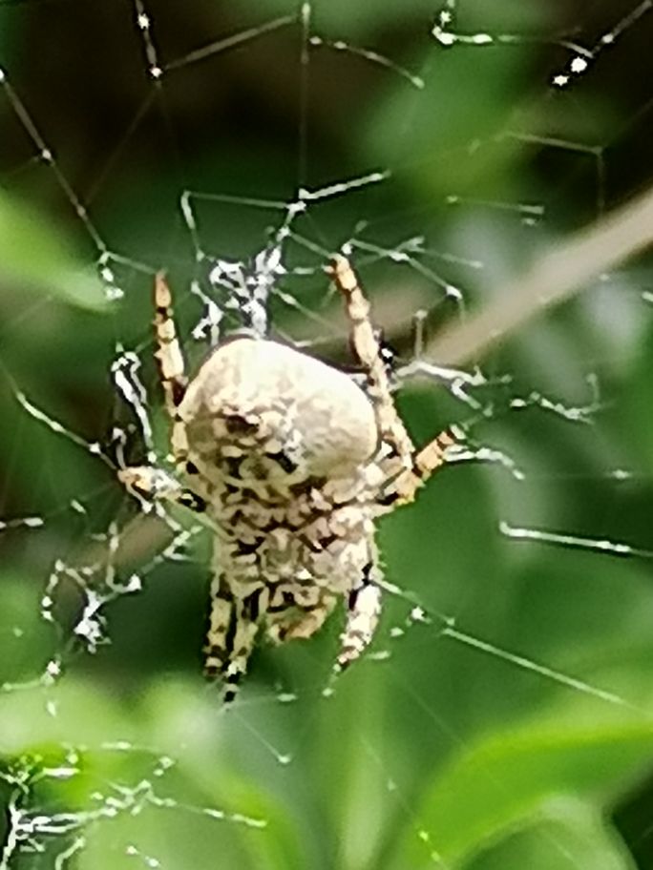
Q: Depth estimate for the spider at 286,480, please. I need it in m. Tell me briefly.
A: I'd estimate 0.103 metres.
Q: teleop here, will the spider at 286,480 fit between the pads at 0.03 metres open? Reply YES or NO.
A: YES
